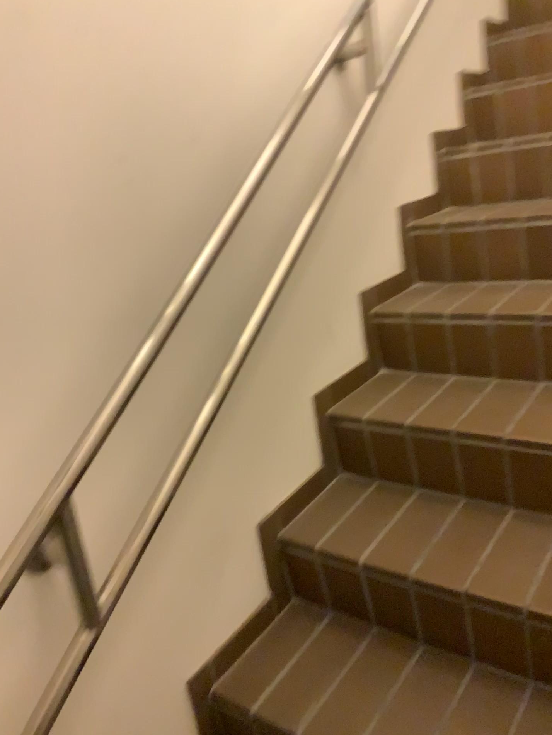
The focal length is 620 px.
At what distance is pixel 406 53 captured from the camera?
1.76 metres

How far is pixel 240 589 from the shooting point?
132cm

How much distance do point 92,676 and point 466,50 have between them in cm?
214

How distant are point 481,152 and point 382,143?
1.38 ft

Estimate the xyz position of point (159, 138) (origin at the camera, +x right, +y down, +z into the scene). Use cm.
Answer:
(-20, -39, 104)

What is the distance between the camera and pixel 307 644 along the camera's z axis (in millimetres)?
1300

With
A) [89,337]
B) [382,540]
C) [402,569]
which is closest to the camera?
[89,337]

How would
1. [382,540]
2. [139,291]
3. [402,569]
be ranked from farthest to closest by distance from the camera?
[382,540], [402,569], [139,291]

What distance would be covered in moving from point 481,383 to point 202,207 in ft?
2.65

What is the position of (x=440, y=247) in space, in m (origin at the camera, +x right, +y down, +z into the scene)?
(0.48, -0.35, 1.81)

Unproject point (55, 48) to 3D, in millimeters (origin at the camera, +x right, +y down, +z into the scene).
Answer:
(-314, -454, 878)

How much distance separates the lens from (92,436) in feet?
2.86

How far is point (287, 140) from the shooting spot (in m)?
1.33

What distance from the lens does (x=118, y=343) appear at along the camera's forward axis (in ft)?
3.31

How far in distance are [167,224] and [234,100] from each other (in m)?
0.31

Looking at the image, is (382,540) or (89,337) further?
(382,540)

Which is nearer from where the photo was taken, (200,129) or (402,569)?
(200,129)

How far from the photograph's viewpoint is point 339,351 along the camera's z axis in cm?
157

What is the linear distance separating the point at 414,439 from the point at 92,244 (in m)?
0.82

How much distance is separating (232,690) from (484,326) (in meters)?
0.98

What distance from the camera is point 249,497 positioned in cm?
133

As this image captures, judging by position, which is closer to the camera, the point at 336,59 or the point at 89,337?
the point at 89,337

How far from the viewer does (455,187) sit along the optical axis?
196 centimetres
